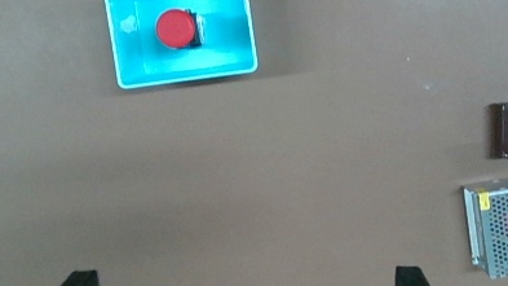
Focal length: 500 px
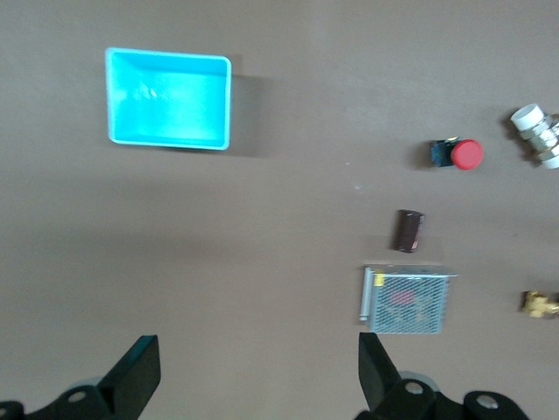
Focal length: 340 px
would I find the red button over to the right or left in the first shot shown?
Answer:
left
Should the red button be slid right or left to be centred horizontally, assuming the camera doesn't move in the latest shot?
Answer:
left
